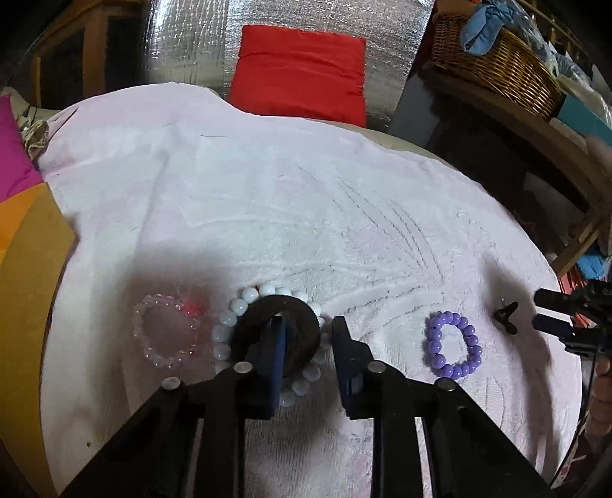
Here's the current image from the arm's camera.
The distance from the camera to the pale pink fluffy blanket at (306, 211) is 201 mm.
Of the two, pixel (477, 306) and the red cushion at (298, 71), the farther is the red cushion at (298, 71).
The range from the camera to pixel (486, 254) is 231 mm.
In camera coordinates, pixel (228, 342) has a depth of 116 mm.
